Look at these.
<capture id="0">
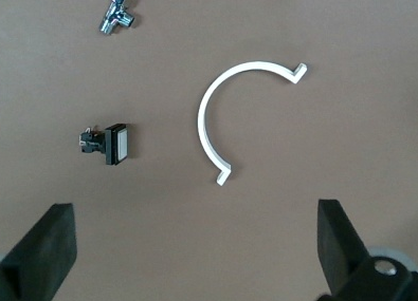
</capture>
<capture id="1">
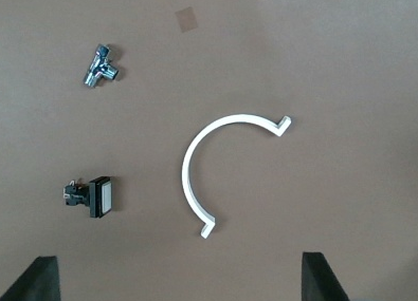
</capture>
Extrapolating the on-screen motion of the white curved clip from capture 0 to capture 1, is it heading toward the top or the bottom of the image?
the bottom
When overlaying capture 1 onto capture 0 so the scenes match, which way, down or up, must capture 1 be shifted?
up
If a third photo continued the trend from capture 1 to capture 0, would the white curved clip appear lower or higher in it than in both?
higher
